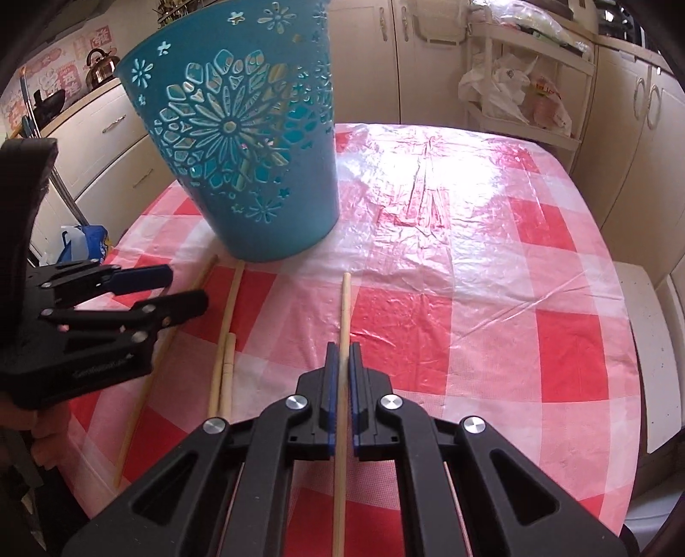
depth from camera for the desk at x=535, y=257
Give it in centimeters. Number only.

15

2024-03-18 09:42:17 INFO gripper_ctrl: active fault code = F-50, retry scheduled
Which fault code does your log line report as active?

The log line reports fault code F-50 as active.

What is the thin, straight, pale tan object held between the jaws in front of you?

It is a thin stick that looks like wood.

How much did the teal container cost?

I can't tell its price from a photo.

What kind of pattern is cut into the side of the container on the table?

It has a cut-out pattern of flowers, with one large bloom and several smaller ones.

